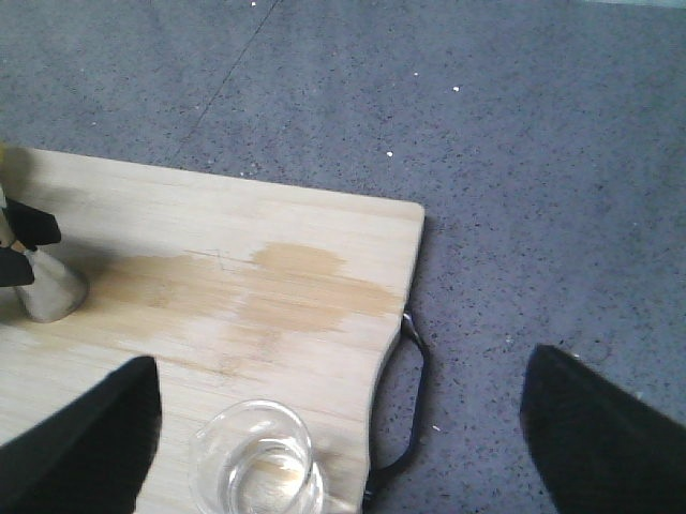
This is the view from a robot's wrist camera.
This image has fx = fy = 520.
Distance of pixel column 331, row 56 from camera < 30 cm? No.
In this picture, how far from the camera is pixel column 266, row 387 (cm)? Its depth is about 28.8 cm.
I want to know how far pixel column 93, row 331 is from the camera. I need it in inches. It's 12.5 in away.
